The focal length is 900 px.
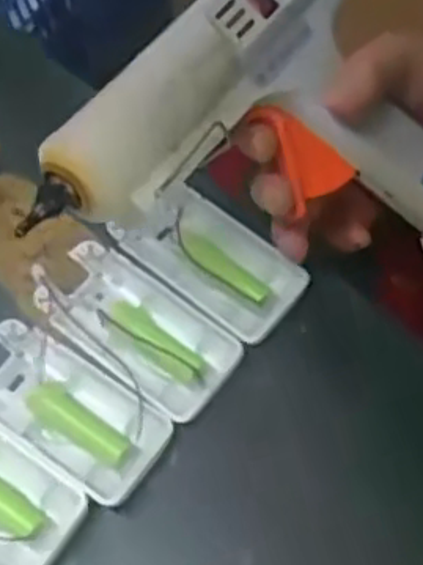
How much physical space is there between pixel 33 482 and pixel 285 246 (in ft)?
0.482

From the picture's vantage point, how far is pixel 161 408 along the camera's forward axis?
0.397 m

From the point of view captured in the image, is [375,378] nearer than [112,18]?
Yes

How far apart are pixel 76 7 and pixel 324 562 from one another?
43.47 inches

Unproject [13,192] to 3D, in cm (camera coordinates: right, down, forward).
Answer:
(-10.1, -4.7, 46.4)

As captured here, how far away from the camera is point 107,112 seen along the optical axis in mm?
340

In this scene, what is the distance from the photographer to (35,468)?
1.272 ft

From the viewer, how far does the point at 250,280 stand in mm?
412

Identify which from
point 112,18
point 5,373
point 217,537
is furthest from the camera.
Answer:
point 112,18

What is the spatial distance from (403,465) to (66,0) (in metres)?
1.082

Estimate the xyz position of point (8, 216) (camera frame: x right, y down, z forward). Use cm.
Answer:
(-10.2, -3.4, 45.7)

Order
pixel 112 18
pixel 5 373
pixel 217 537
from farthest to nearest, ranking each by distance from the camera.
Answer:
pixel 112 18
pixel 5 373
pixel 217 537

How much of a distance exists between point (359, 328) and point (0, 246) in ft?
0.592

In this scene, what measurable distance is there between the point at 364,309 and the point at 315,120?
0.298 ft

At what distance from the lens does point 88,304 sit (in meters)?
0.426

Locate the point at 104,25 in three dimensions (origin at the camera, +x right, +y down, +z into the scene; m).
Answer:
(-0.165, -0.397, 1.372)

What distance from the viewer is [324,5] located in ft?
1.323

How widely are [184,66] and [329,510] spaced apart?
192mm

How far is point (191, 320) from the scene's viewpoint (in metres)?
0.412

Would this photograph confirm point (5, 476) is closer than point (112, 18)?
Yes

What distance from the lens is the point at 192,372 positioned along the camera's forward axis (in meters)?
0.406

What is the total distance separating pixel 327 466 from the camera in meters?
0.384

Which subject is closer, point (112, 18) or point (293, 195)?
point (293, 195)
